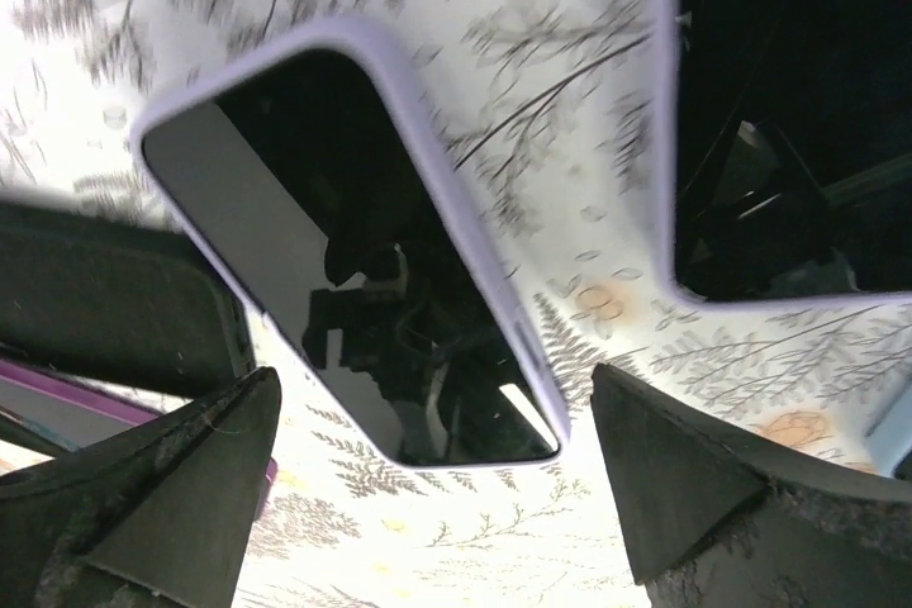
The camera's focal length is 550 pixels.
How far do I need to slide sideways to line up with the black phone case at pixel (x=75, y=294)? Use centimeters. 12.6cm left
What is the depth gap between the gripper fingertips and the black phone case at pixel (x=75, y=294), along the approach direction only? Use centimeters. 4.4cm
